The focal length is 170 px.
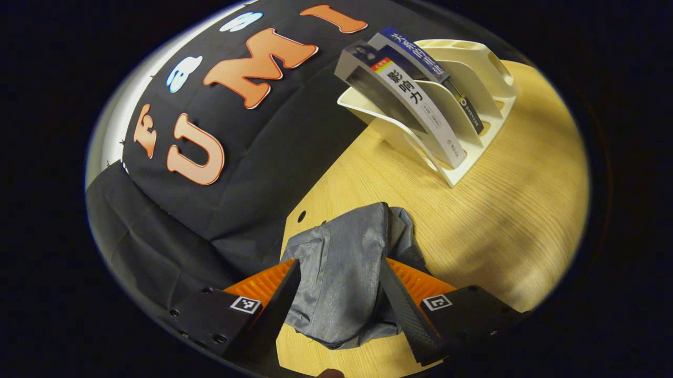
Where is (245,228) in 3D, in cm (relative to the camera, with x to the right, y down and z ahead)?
(-46.3, 21.4, 74.8)

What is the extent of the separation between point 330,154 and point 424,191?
1.481 feet

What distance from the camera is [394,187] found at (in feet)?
0.991

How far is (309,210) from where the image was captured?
0.562 metres

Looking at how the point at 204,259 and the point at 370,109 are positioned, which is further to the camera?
the point at 204,259

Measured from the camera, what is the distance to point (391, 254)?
0.593 feet

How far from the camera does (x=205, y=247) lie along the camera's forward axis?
684 millimetres

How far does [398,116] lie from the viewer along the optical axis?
0.223 meters

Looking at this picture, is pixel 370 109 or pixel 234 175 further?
pixel 234 175

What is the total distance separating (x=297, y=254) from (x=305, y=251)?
3.7cm

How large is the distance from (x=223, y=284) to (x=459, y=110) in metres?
1.085

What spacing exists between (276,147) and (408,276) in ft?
1.957

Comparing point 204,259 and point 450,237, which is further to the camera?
point 204,259

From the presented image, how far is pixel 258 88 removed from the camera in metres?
0.418

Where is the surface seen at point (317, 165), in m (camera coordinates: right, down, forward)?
(-0.073, -0.115, 0.644)

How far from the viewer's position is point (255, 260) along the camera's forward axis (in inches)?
31.48

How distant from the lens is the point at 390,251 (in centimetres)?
17.7
